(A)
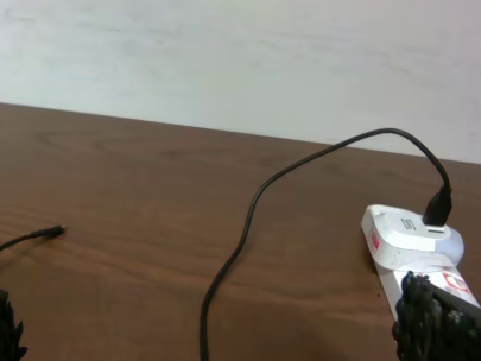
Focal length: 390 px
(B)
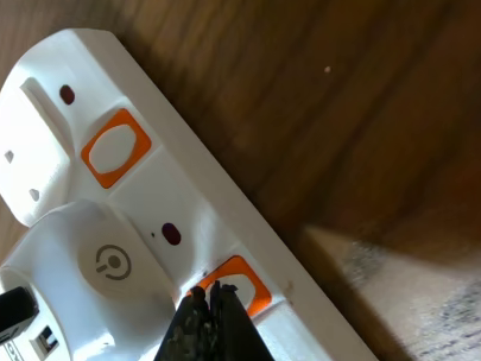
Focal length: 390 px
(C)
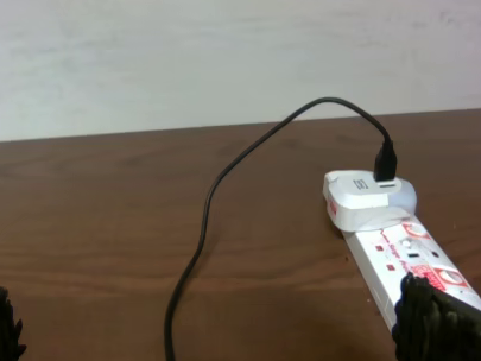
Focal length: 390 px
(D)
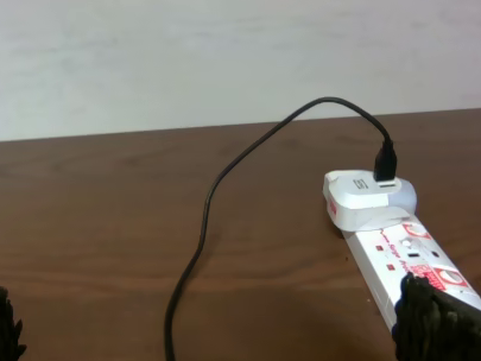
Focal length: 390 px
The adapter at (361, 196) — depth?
13.1 in
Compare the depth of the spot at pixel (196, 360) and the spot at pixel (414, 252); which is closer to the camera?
the spot at pixel (196, 360)
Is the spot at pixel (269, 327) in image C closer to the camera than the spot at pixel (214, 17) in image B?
no
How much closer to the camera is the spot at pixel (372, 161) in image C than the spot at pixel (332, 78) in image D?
3.9 in
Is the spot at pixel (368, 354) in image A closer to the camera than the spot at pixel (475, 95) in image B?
no
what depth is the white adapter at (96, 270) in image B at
3.5 in
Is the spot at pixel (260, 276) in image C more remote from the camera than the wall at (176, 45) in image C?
no
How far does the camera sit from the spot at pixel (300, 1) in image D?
21.2 in
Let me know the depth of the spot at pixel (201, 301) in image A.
12.3 in
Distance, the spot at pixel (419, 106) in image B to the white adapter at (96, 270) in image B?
3.4 in
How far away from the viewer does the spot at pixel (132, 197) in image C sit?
17.6 in
